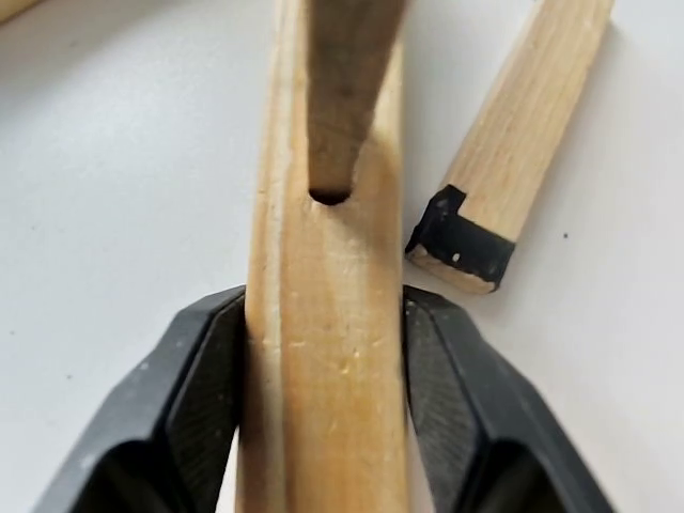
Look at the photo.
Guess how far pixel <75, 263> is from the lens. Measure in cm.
10.5
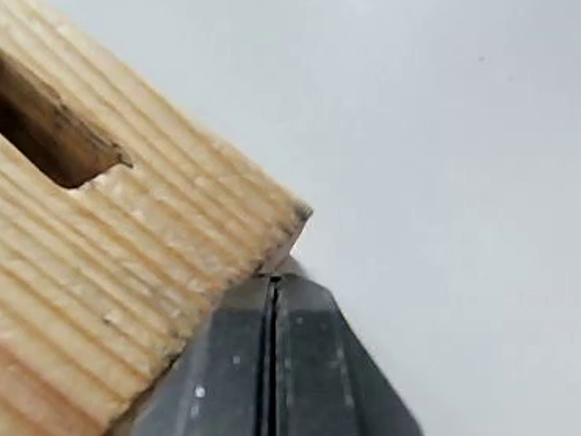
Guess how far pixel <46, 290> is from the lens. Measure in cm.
7.8
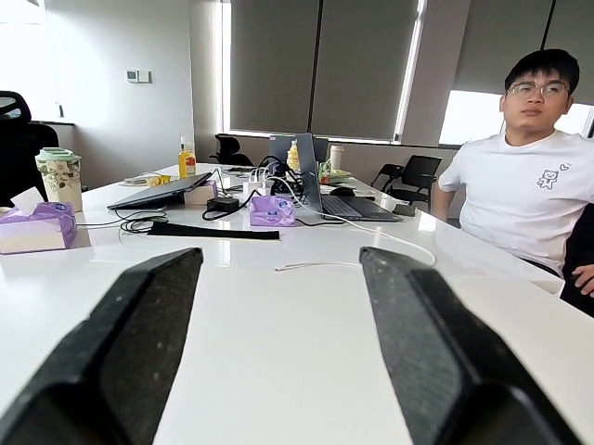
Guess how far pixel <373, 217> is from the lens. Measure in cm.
83.5
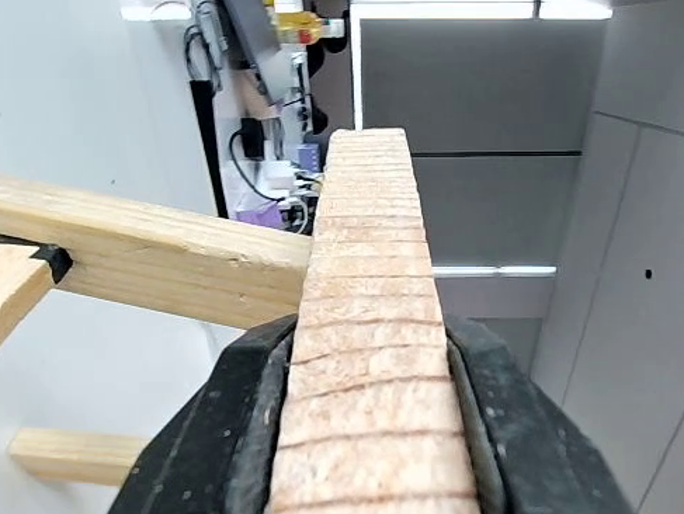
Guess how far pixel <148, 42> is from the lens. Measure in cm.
48.8
